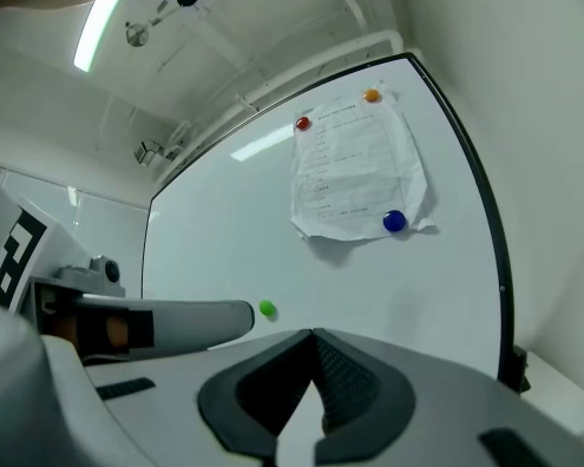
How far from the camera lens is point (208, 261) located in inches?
16.47

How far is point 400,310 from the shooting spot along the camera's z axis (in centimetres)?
19.0

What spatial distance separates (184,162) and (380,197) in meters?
2.412

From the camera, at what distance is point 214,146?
534mm

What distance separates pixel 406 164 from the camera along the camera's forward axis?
8.56 inches

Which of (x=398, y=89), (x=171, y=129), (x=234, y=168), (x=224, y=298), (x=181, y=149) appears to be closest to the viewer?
(x=398, y=89)

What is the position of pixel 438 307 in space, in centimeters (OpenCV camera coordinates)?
(17.8, 8.9, 16.6)

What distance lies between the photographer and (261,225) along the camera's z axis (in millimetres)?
345

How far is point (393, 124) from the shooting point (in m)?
0.239

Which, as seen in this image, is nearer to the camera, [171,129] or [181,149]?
[181,149]

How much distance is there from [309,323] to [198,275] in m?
0.324

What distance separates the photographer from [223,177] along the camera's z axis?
0.455m

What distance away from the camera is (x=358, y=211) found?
24.2 centimetres

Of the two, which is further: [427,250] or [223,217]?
[223,217]

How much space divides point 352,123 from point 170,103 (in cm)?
279.8

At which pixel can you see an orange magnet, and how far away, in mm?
[373, 96], 263 mm

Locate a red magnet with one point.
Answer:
[302, 123]

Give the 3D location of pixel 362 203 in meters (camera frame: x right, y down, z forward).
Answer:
(0.100, -0.044, 0.241)

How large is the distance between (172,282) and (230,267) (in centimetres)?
30.5
